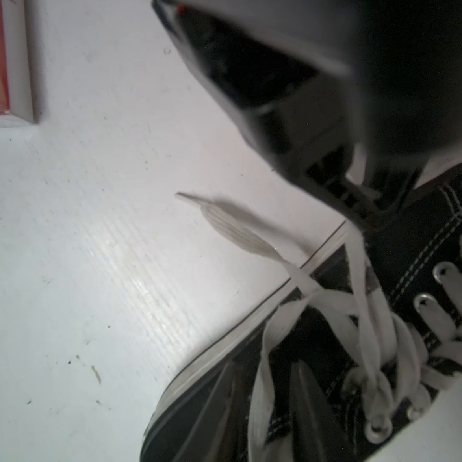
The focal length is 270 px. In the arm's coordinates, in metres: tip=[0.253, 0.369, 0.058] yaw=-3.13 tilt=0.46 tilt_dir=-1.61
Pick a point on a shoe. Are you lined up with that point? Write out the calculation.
Shoe: pixel (405, 303)
Going straight down, the gripper lands at: (261, 345)
Error right in the image ≈ 0.065 m
Error up in the image ≈ 0.017 m
Image right, in the arm's axes = (cos(yaw), sin(yaw)) = (cos(-3.13), sin(-3.13)) = (-1.000, -0.012)
Image up, in the arm's axes = (-sin(yaw), cos(yaw)) = (0.012, -1.000)
Move = error right * image right + error up * image up = 0.065 * (-1.000, -0.012) + 0.017 * (0.012, -1.000) = (-0.065, -0.018) m
Target = tip + move = (0.253, 0.369) + (-0.065, -0.018) = (0.188, 0.351) m
Distance to move = sqrt((-0.065)^2 + (-0.018)^2) = 0.067 m
Lined up (within 0.02 m)? 0.067 >= 0.02, so no
